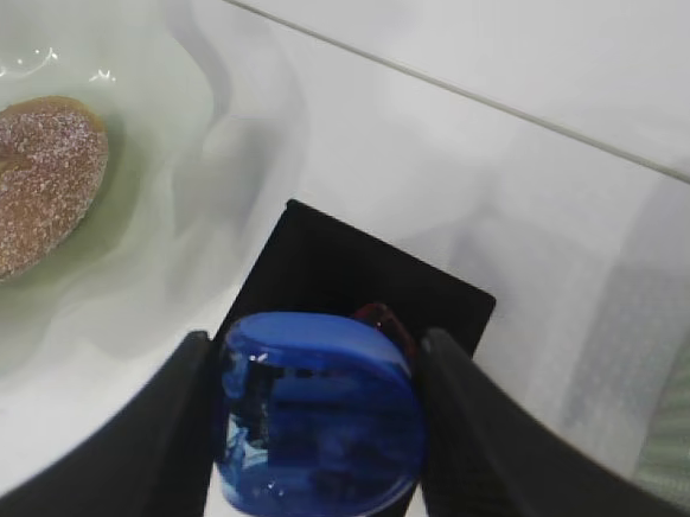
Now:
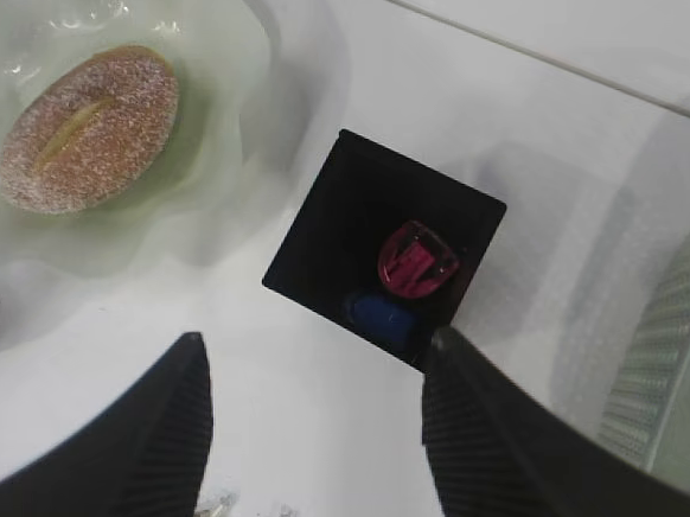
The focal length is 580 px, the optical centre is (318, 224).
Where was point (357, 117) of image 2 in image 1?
[316, 181]
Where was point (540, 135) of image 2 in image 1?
[522, 204]
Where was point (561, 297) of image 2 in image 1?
[555, 394]
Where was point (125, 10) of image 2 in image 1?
[53, 57]
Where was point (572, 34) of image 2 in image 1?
[553, 94]
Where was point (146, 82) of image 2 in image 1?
[66, 138]
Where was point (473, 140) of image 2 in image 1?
[448, 208]
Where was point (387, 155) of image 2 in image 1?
[345, 232]
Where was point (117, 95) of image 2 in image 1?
[29, 153]
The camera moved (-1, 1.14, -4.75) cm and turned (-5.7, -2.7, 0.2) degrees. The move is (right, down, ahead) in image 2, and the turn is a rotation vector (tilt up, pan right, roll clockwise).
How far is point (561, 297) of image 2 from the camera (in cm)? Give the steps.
In image 1: (555, 394)
Lens distortion: small
Corrected for the turn = (555, 394) rotated by (5.7, 2.7, -0.2) degrees = (582, 335)
Disparity in y = 335 - 297 = 38 px
Pixels from centre = 335 - 224 = 111 px
Depth = (focal length * move down - pixels from centre * move ahead) / disparity = (580 * 1.14 - 111 * (-4.75)) / 38 = (661.2 - (-527.25)) / 38 = 1188.45 / 38 = 31.3 cm
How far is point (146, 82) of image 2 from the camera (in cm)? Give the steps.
In image 1: (66, 138)
Lens distortion: small
Corrected for the turn = (66, 138) rotated by (5.7, 2.7, -0.2) degrees = (93, 81)
Disparity in x = 93 - 146 = -53 px
Pixels from centre = 93 - 318 = -225 px
Depth = (focal length * move right - pixels from centre * move ahead) / disparity = (580 * (-1) - (-225) * (-4.75)) / (-53) = (-580 - 1068.75) / (-53) = -1648.75 / (-53) = 31.1 cm
